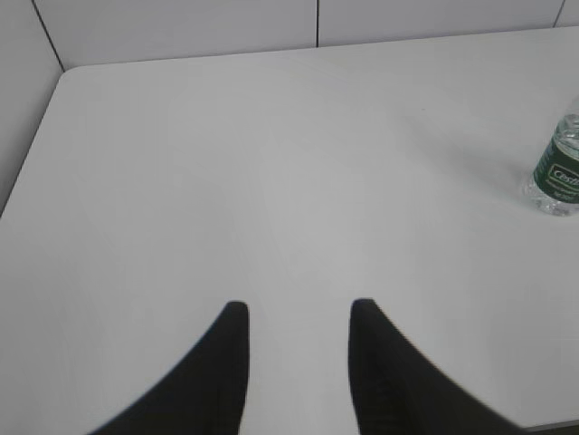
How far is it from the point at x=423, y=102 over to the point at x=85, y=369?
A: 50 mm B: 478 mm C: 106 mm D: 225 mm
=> B
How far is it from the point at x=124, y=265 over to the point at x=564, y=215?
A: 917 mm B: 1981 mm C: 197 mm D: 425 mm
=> D
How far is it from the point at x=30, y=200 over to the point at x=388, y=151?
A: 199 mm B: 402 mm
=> B
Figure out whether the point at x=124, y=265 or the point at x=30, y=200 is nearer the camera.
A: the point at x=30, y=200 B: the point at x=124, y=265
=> B
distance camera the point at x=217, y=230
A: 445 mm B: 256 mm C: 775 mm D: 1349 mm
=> A
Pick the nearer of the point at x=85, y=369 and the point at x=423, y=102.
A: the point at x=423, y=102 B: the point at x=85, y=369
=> B
